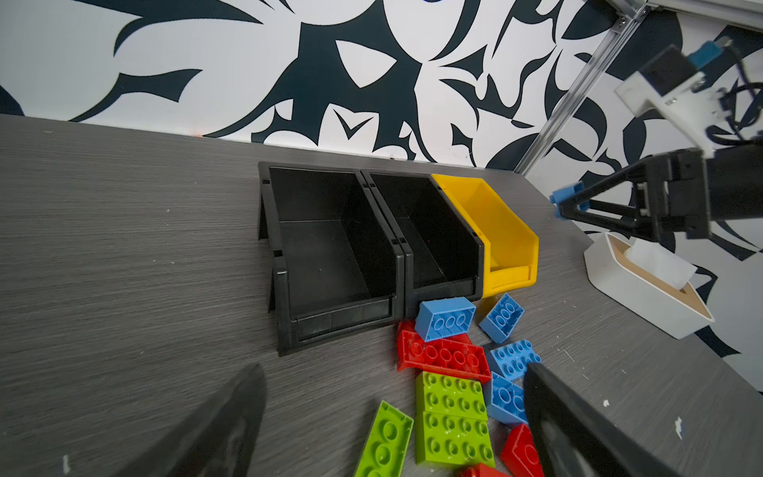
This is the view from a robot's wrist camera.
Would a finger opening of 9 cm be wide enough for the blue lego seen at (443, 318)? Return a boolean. true
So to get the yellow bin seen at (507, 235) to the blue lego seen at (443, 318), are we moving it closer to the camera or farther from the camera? closer
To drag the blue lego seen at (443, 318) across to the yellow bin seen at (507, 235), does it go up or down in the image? up
